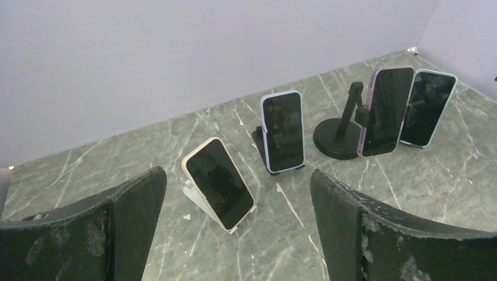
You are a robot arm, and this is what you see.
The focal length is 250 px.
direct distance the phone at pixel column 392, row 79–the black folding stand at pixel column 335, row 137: 7.5 inches
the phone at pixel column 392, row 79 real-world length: 5.7 inches
